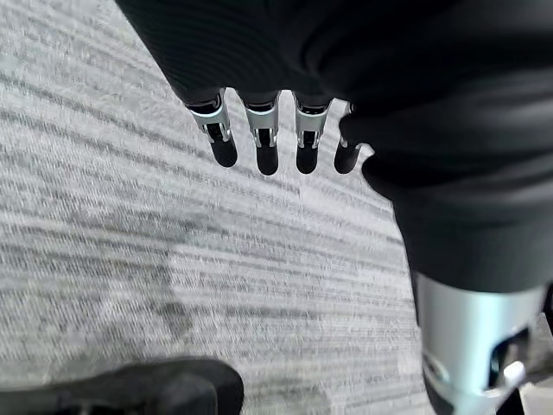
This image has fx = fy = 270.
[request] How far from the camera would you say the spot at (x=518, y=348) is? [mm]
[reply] 68 mm
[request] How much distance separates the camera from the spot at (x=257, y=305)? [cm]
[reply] 37.1 cm
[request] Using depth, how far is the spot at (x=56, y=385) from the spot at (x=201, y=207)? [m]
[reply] 0.224 m
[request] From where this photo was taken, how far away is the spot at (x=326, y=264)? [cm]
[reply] 47.9 cm
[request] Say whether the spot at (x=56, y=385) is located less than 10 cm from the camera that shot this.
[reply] no
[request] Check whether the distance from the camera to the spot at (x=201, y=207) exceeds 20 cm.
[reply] yes
